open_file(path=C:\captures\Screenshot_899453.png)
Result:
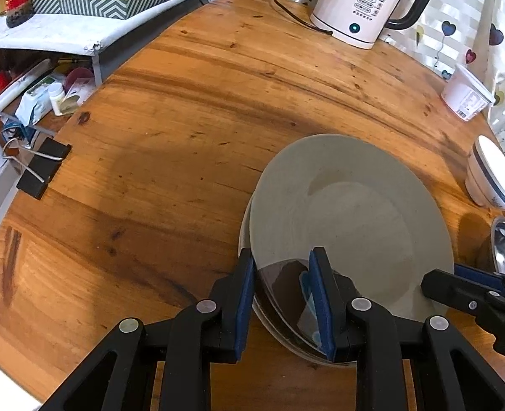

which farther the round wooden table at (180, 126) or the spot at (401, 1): The spot at (401, 1)
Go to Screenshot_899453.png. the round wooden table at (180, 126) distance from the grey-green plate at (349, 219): 5.8 in
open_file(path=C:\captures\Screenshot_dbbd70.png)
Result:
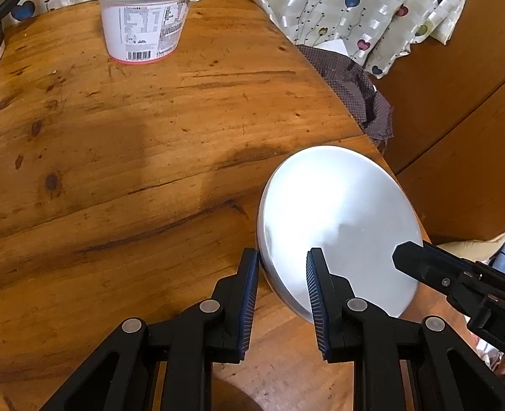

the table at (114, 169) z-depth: 7.0 in
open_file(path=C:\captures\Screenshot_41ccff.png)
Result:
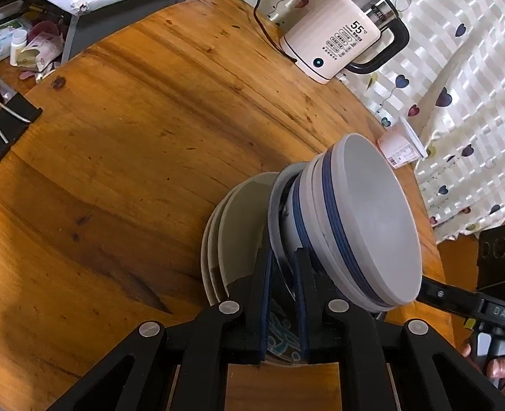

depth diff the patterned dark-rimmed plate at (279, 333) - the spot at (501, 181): -22.1 in
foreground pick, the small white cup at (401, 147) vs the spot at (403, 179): The small white cup at (401, 147)
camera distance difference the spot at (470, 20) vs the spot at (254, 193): 8.0 in
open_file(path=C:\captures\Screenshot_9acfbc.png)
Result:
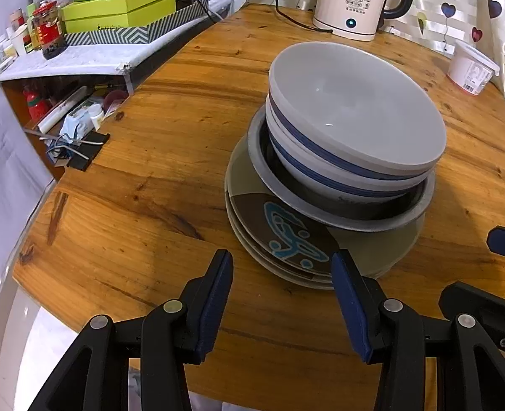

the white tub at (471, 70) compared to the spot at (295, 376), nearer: The spot at (295, 376)
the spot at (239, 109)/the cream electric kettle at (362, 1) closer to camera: The spot at (239, 109)
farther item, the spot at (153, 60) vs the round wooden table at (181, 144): The spot at (153, 60)
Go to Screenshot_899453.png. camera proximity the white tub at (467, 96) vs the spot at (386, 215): The spot at (386, 215)
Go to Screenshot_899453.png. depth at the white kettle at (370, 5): 12.6 in
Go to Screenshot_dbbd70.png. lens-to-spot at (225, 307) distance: 3.3 in
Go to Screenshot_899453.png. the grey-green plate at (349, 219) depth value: 6.0 in
